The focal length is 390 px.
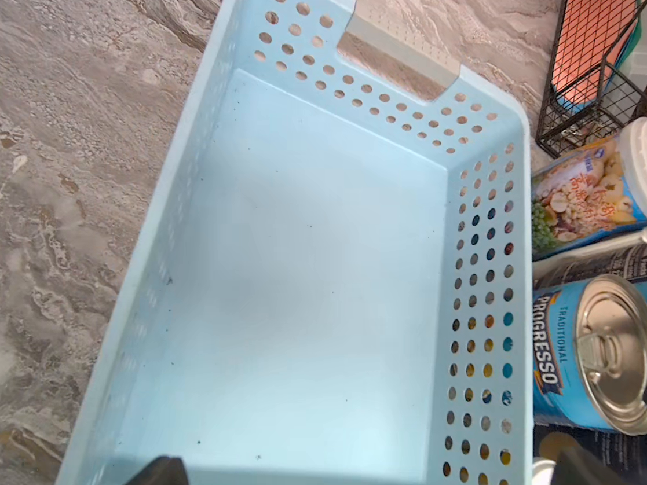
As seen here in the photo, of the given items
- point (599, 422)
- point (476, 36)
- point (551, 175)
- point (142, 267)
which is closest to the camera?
point (142, 267)

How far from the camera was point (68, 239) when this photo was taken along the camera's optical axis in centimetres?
22.4

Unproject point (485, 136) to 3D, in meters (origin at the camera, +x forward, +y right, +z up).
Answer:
(0.282, 0.124, 0.075)

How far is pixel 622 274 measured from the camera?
23.4 cm

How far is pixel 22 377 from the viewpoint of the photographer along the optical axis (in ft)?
0.668

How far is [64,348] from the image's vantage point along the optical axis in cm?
21.2

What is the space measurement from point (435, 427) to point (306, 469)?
9.1 centimetres

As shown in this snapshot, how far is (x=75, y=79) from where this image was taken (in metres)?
0.246

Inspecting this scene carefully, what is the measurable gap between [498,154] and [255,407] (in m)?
0.230

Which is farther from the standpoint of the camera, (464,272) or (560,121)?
(560,121)

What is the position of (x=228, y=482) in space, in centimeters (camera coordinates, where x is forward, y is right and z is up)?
(21.8, -4.9, -12.2)

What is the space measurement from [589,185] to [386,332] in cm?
16.1

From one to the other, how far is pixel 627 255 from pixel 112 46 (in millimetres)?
350

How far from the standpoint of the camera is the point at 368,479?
9.55 inches

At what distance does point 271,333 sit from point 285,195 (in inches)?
3.39

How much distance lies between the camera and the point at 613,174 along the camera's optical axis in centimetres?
21.3

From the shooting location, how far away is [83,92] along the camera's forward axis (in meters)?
0.245

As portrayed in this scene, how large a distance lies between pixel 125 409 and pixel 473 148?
275 mm

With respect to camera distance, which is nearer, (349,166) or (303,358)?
(303,358)

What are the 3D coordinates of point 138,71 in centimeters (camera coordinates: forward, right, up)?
(26.0, -11.3, 10.0)

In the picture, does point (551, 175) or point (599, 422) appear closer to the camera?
point (599, 422)

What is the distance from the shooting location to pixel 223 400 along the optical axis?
0.227m

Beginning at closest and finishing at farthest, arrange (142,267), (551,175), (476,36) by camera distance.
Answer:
(142,267) < (551,175) < (476,36)
